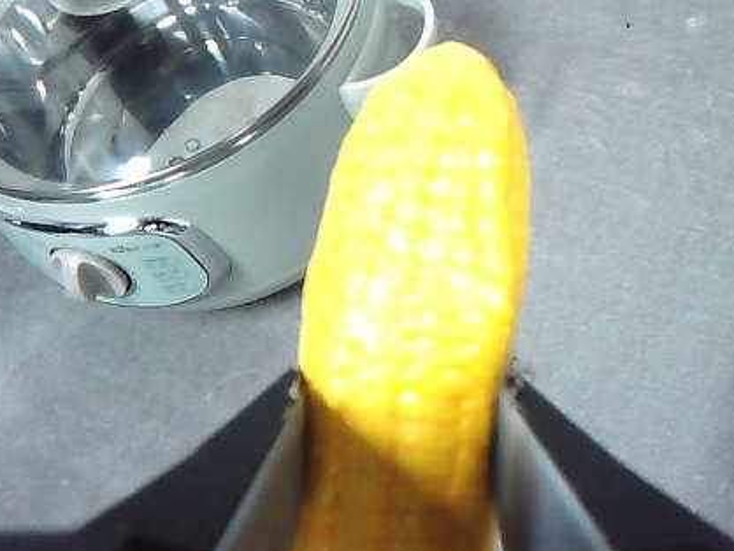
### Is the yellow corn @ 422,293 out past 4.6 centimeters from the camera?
yes

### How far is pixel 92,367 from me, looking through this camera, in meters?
0.480

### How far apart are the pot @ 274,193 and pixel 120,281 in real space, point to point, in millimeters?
89

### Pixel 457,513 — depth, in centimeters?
11.8

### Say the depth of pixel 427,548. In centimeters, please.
11.7

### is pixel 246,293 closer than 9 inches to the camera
no

